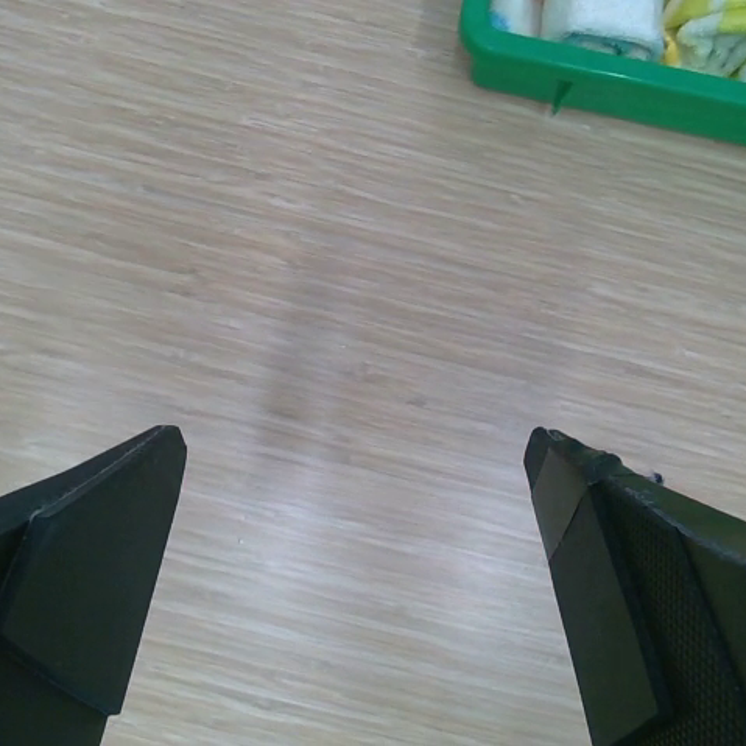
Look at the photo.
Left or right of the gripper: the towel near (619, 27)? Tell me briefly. Going by the photo, right.
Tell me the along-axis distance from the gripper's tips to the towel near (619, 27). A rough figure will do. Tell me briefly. 234 millimetres forward.
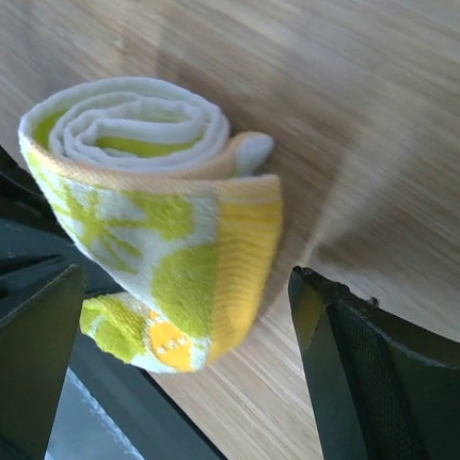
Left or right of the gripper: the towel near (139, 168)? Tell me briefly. Going by the photo, left.
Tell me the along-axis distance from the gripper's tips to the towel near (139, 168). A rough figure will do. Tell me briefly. 13 millimetres forward.
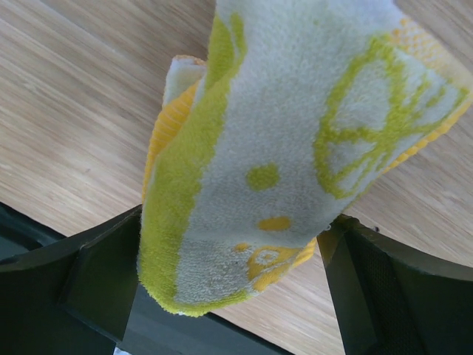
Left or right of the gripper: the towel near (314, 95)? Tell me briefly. Going by the photo, right.
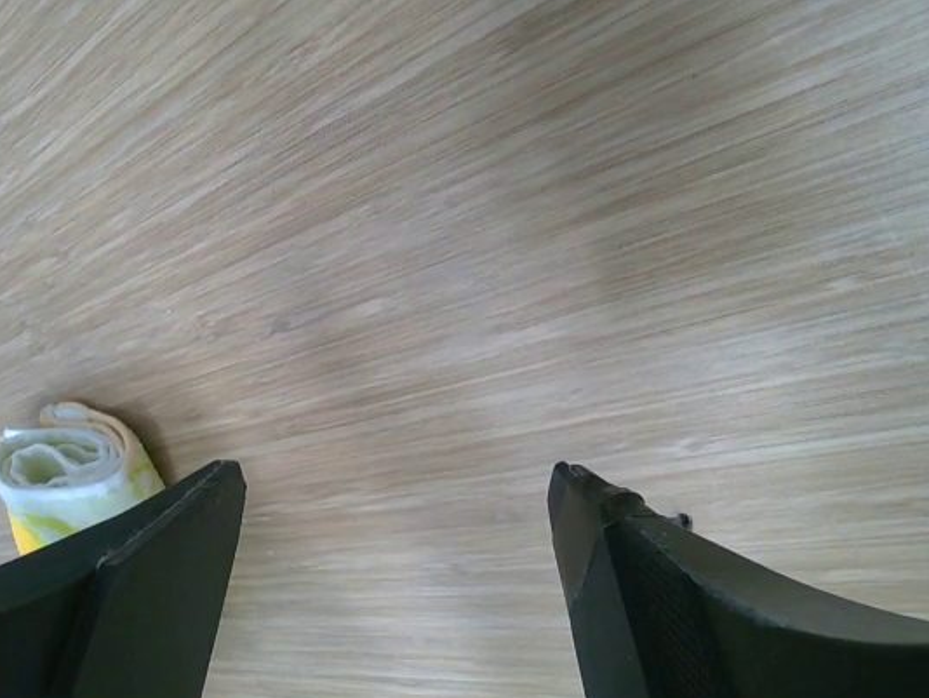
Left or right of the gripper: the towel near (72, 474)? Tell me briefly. Going by the photo, left.
